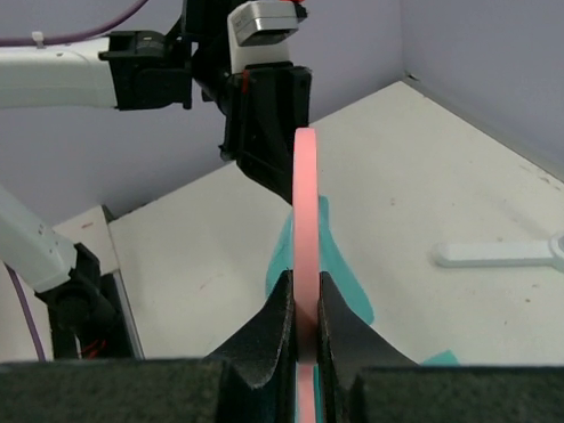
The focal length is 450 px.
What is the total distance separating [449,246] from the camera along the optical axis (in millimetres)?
648

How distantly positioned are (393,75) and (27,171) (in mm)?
797

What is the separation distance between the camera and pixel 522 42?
0.705m

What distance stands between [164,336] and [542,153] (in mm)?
699

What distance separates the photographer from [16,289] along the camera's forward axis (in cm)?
80.7

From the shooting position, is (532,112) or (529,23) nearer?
(529,23)

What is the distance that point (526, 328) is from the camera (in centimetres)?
55.6

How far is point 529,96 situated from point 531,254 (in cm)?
30.2

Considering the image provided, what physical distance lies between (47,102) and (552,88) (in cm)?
71.0

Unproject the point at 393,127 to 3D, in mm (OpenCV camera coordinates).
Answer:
(228, -173, 905)

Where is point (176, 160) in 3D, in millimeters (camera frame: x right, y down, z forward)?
(-217, -106, 946)

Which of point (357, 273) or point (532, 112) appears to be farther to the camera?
point (532, 112)

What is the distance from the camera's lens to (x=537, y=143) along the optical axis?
2.505ft

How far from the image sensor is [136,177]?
0.931m

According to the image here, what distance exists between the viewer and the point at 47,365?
3.6 cm

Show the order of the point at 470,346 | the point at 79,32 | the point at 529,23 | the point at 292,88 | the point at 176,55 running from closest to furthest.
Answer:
1. the point at 292,88
2. the point at 176,55
3. the point at 470,346
4. the point at 529,23
5. the point at 79,32

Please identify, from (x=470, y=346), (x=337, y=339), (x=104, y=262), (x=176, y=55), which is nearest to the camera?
(x=337, y=339)

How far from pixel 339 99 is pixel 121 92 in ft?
2.202

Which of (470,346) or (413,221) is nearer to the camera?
(470,346)

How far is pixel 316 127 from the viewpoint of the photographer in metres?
0.964

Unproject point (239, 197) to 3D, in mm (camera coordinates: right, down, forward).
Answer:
(-80, -26, 865)

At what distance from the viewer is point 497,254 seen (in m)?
0.620

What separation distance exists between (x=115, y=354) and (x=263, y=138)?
0.440m
